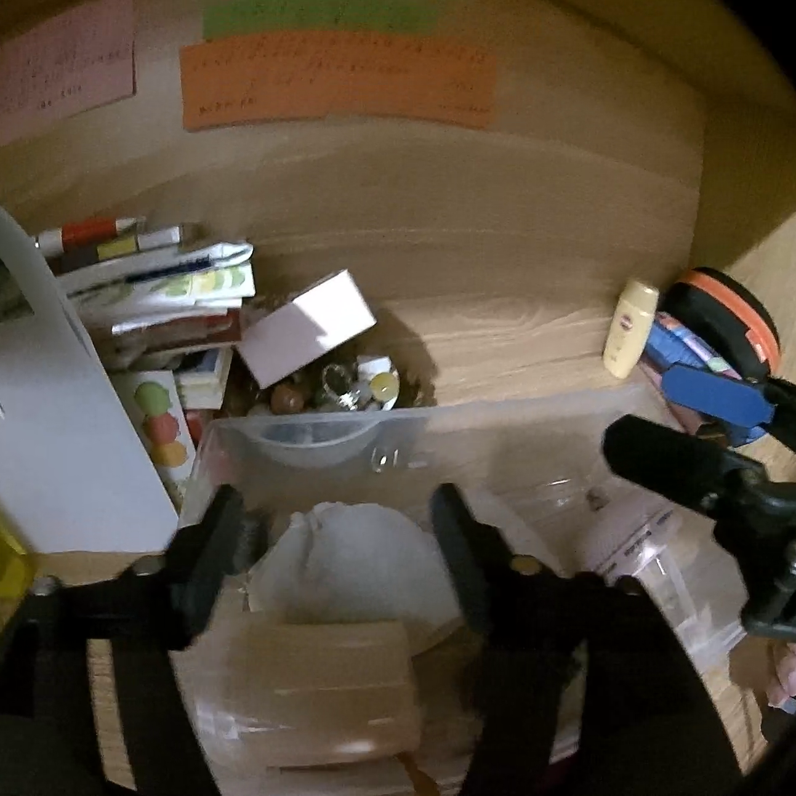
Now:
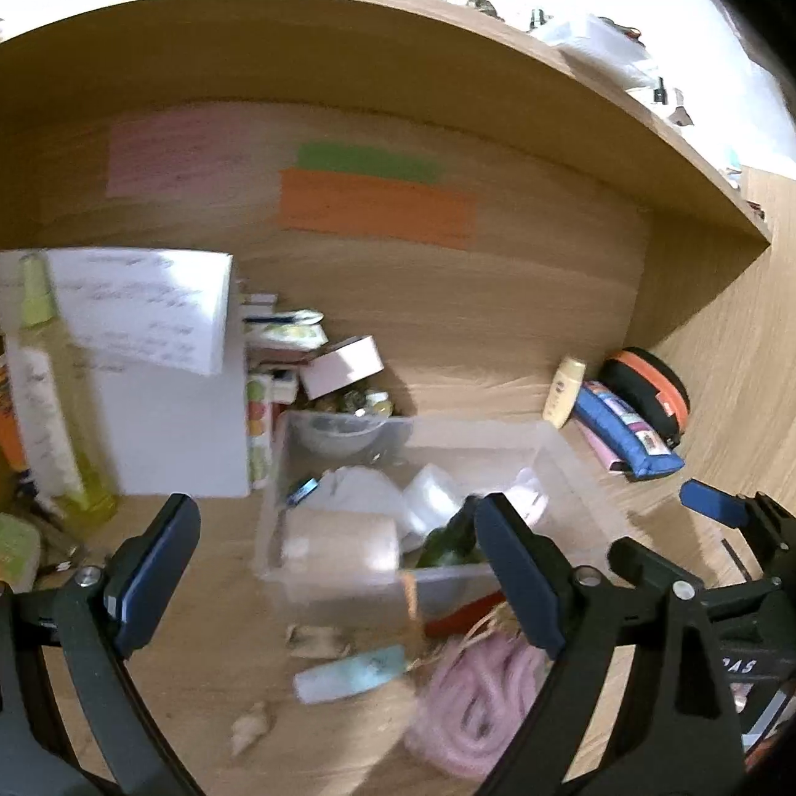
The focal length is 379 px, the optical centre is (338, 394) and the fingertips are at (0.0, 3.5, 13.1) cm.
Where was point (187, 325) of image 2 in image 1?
out of view
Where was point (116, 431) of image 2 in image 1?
out of view
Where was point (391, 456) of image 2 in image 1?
[405, 455]
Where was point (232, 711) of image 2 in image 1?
out of view
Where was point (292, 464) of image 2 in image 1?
[249, 491]
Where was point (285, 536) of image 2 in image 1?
[197, 702]
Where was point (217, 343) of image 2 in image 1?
out of view
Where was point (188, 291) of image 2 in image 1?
out of view
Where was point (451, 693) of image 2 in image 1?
out of view
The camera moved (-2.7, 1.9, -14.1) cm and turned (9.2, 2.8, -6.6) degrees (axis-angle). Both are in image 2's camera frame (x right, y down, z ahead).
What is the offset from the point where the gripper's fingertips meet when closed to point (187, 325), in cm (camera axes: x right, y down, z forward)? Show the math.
Same point in image 1: out of view, so can't triangulate
Depth ≈ 19.6 cm
Right of the camera ≈ -8.4 cm
Down from the camera ≈ -3.8 cm
Offset = (right, down, depth) − fingertips = (-8.4, -3.8, 19.6) − (0.0, 3.5, 13.1) = (-8.4, -7.3, 6.5) cm
If I closed now, would that point be between the fingertips? no
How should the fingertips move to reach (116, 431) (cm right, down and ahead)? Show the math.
Same point in image 1: out of view, so can't triangulate
Depth ≈ 26.8 cm
Right of the camera ≈ -18.1 cm
Down from the camera ≈ 3.0 cm
Offset = (right, down, depth) − fingertips = (-18.1, 3.0, 26.8) − (0.0, 3.5, 13.1) = (-18.1, -0.5, 13.7) cm
If I closed now, would that point be between the fingertips? no
